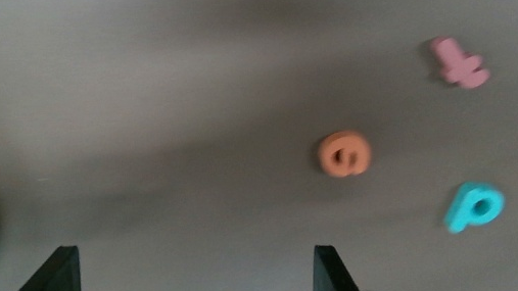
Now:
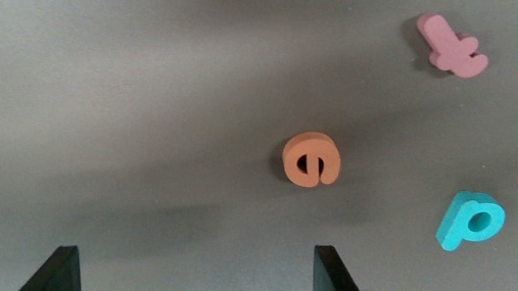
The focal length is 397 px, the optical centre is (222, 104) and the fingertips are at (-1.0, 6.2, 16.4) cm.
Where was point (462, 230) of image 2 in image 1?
[466, 215]
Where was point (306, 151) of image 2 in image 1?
[341, 146]
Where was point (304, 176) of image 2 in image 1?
[338, 167]
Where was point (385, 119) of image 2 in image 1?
[404, 122]
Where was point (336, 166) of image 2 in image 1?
[365, 160]
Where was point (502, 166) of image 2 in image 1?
[500, 161]
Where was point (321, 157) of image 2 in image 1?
[353, 152]
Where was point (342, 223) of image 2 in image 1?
[367, 208]
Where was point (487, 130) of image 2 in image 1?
[488, 130]
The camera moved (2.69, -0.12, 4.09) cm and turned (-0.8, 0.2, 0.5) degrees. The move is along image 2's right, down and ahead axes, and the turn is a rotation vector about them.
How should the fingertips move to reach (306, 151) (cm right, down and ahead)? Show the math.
Same point in image 1: (341, 146)
Lens distortion: small
Without the rotation = (341, 146) rotated by (0.8, -0.2, -0.5) degrees = (340, 139)
Shift in x = 340 - 306 = 34 px
Pixels from centre = 340 - 222 = 118 px
Depth = (focal length * move right - pixels from centre * move ahead) / shift = (397 * 2.69 - 118 * 4.09) / 34 = (1067.93 - 482.62) / 34 = 585.31 / 34 = 17.2 cm
Right of the camera = (x - centre x) * depth / focal length = (306 - 222) * 17.2 / 397 = 3.6 cm
Down from the camera = (y - centre y) * depth / focal length = (151 - 104) * 17.2 / 397 = 2.0 cm
Offset = (right, down, depth) - fingertips = (3.6, 2.0, 17.2) - (-1.0, 6.2, 16.4) = (4.6, -4.2, 0.8) cm
Would the fingertips close on that exact spot? no
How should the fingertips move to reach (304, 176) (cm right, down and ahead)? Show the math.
Same point in image 1: (338, 167)
Lens distortion: small
Without the rotation = (338, 167) rotated by (0.8, -0.2, -0.5) degrees = (337, 160)
Shift in x = 337 - 304 = 33 px
Pixels from centre = 337 - 222 = 115 px
Depth = (focal length * move right - pixels from centre * move ahead) / shift = (397 * 2.69 - 115 * 4.09) / 33 = (1067.93 - 470.35) / 33 = 597.58 / 33 = 18.1 cm
Right of the camera = (x - centre x) * depth / focal length = (304 - 222) * 18.1 / 397 = 3.7 cm
Down from the camera = (y - centre y) * depth / focal length = (176 - 104) * 18.1 / 397 = 3.3 cm
Offset = (right, down, depth) - fingertips = (3.7, 3.3, 18.1) - (-1.0, 6.2, 16.4) = (4.7, -2.9, 1.7) cm
Would the fingertips close on that exact spot? no
